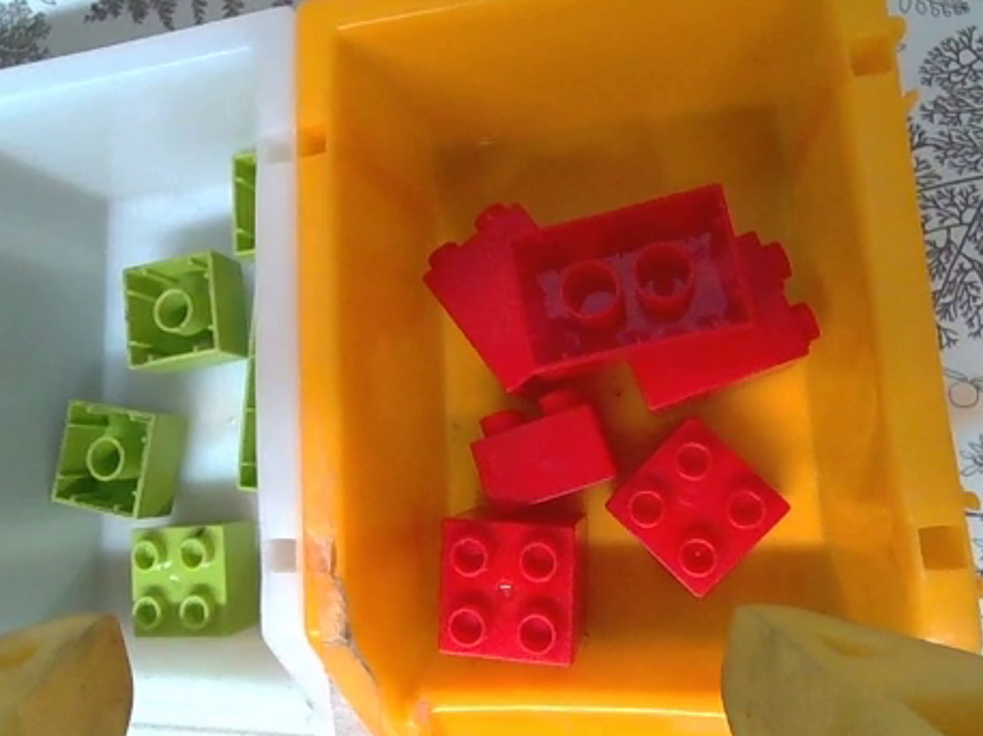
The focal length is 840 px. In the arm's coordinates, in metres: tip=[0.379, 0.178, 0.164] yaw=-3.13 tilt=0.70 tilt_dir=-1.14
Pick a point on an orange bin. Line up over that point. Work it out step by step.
Orange bin: pixel (582, 76)
Where the gripper would land: (572, 564)
Error right in the picture ~ 0.008 m
Error up in the picture ~ 0.118 m
Picture right, in the arm's axes = (cos(yaw), sin(yaw)) = (cos(-3.13), sin(-3.13)) = (-1.000, -0.012)
Picture up, in the arm's axes = (-sin(yaw), cos(yaw)) = (0.012, -1.000)
Move = error right * picture right + error up * picture up = 0.008 * (-1.000, -0.012) + 0.118 * (0.012, -1.000) = (-0.007, -0.118) m
Goal = tip + move = (0.379, 0.178) + (-0.007, -0.118) = (0.372, 0.060) m
Distance to move = sqrt((-0.007)**2 + (-0.118)**2) = 0.118 m
Lined up before the move (within 0.02 m)? 0.118 >= 0.02, so no
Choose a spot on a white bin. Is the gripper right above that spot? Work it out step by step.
White bin: pixel (3, 200)
Where the gripper would land: (572, 564)
Error right in the picture ~ -0.160 m
Error up in the picture ~ 0.103 m
Picture right, in the arm's axes = (cos(yaw), sin(yaw)) = (cos(-3.13), sin(-3.13)) = (-1.000, -0.012)
Picture up, in the arm's axes = (-sin(yaw), cos(yaw)) = (0.012, -1.000)
Move = error right * picture right + error up * picture up = -0.160 * (-1.000, -0.012) + 0.103 * (0.012, -1.000) = (0.161, -0.101) m
Goal = tip + move = (0.379, 0.178) + (0.161, -0.101) = (0.540, 0.077) m
Distance to move = sqrt(0.161**2 + (-0.101)**2) = 0.190 m
Lined up (within 0.02 m)? 0.190 >= 0.02, so no
